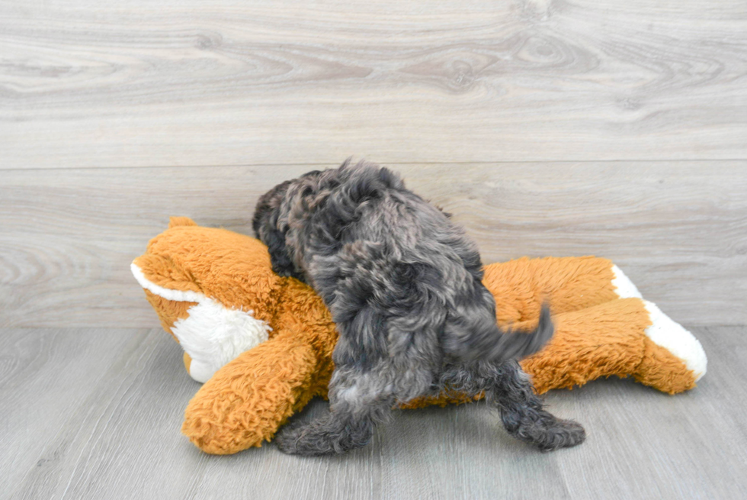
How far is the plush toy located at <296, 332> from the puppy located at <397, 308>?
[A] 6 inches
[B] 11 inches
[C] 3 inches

A

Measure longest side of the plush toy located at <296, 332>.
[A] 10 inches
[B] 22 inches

B

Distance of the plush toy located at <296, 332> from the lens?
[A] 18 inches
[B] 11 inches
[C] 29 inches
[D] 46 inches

C

